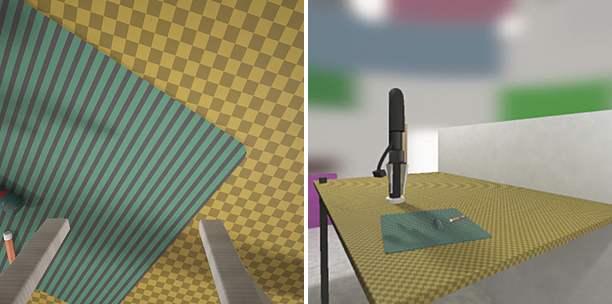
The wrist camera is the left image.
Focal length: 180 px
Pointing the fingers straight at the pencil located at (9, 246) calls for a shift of 0.172 m to the left and 0.128 m down.
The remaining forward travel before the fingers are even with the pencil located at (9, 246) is 0.096 m.
